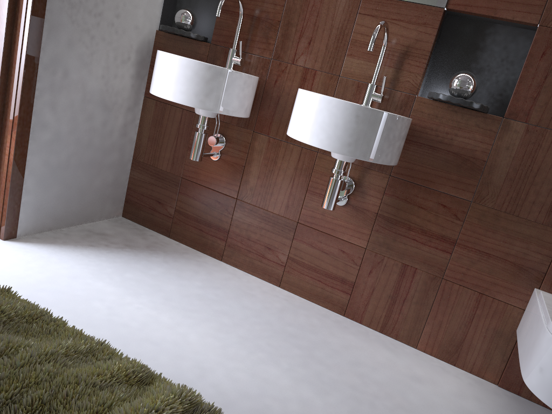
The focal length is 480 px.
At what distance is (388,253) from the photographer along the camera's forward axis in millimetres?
1928

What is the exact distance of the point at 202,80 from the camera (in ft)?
5.74

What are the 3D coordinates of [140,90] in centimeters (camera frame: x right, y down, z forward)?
(-65, -56, 231)

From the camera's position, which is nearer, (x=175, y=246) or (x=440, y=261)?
(x=440, y=261)

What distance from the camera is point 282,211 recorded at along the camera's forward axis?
210 cm

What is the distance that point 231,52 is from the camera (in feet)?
6.69

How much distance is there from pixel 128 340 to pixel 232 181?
3.01 ft

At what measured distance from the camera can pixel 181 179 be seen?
231cm

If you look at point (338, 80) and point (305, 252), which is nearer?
point (338, 80)

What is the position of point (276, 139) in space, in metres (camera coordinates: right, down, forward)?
(0.00, -0.29, 2.08)

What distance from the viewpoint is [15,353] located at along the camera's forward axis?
0.53m

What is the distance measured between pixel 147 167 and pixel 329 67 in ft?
3.41

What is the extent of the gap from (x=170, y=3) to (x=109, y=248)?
3.92 feet

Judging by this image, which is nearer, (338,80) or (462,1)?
(462,1)

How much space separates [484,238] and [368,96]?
0.68 meters

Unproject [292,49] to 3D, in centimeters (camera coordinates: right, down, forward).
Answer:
(7, -66, 199)

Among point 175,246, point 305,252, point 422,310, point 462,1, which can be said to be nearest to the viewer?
point 462,1

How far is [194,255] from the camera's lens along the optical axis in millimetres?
2267

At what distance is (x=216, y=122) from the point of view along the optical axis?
2.14 metres

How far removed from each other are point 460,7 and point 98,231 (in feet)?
5.86

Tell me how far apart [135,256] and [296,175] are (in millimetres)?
787

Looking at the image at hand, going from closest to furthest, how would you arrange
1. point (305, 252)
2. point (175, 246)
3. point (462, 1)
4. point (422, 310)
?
point (462, 1) < point (422, 310) < point (305, 252) < point (175, 246)

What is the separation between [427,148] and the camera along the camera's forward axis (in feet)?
5.96
